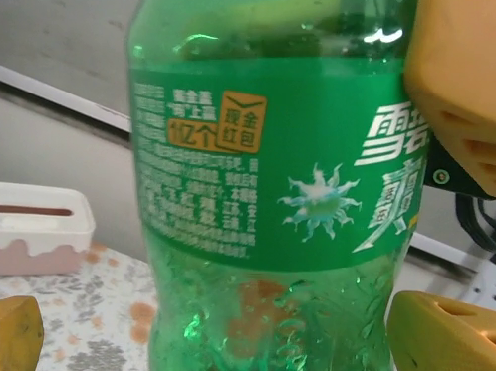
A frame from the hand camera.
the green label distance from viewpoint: 2 inches
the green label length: 2 inches
